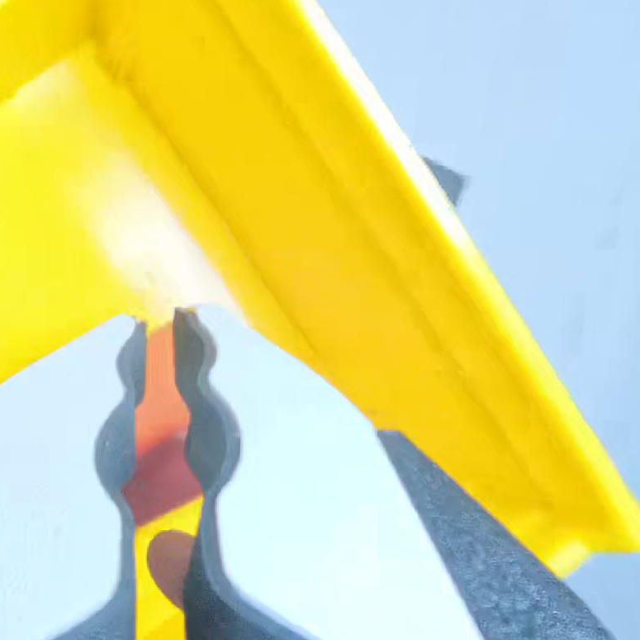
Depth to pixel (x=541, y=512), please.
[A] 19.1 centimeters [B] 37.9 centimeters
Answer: A
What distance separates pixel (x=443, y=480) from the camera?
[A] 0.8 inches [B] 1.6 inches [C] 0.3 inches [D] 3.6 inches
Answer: D
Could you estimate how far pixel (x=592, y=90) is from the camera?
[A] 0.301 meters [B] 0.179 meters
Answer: A
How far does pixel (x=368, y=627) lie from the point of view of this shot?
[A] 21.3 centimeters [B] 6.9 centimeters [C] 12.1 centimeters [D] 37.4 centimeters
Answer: B
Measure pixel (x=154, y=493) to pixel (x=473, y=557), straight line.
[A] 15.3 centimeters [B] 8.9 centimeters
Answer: B
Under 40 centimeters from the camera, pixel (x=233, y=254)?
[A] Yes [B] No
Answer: A
